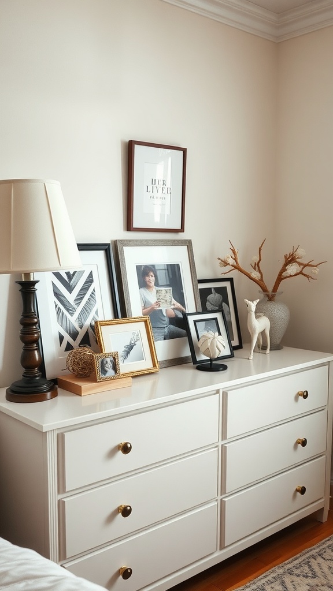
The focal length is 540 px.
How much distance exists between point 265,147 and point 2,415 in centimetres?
204

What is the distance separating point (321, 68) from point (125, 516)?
7.79 feet

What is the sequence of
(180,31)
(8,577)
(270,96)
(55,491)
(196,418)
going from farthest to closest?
(270,96) → (180,31) → (196,418) → (55,491) → (8,577)

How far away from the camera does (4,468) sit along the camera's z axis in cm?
179

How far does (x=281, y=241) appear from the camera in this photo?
3.09 m

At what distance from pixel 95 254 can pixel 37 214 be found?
569 millimetres

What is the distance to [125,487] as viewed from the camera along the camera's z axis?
1781 millimetres

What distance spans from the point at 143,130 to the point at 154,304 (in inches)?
30.7

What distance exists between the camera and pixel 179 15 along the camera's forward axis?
2521 millimetres

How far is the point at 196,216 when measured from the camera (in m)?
2.67

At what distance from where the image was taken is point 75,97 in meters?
2.16

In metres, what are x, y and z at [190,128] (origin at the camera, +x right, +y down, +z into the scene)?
(0.12, -0.80, 2.60)

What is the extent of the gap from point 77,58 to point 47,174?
49 centimetres

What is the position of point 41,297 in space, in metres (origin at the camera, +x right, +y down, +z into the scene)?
(-0.47, 0.01, 2.02)

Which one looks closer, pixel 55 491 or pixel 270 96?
pixel 55 491

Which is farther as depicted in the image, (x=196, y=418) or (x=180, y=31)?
(x=180, y=31)

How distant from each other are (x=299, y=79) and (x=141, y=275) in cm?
148

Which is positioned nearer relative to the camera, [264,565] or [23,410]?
[23,410]

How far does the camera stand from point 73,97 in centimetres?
215

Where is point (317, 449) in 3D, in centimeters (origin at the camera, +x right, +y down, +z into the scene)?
(71, 73, 255)

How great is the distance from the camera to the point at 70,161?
2162 mm

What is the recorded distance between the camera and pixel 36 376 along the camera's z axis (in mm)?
1820

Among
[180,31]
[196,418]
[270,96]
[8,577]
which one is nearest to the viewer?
[8,577]
